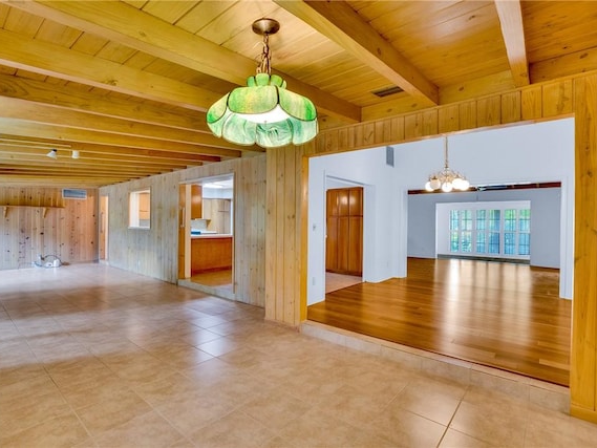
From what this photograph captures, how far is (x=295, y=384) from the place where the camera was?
267 cm

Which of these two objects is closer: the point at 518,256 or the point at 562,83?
the point at 562,83

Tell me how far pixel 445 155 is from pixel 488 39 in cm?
496

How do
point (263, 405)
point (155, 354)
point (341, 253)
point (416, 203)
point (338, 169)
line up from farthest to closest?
1. point (416, 203)
2. point (341, 253)
3. point (338, 169)
4. point (155, 354)
5. point (263, 405)

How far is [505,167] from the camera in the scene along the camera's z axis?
20.1ft

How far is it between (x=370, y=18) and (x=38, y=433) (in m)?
3.24

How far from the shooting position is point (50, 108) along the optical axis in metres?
3.22

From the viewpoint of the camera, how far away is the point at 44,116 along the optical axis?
126 inches

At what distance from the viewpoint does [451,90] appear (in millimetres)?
2845

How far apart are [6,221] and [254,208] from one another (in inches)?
312

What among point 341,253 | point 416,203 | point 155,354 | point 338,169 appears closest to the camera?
point 155,354

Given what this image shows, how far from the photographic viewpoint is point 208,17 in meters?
1.88

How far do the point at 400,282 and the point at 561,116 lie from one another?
4.62 meters

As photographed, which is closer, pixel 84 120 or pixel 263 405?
pixel 263 405

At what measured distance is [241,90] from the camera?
5.31ft

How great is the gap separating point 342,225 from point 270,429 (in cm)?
564

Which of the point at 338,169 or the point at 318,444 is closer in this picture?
the point at 318,444

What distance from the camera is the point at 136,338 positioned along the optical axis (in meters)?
3.63

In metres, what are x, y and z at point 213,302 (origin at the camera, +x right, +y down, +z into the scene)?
(-1.41, 1.31, 5.32)

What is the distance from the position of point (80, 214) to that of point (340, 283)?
8421mm

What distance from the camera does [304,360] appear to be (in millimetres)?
3140

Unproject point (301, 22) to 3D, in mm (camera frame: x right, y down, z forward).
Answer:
(18, -1207, 1943)

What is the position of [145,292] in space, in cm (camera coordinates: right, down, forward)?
(-289, 129, 600)
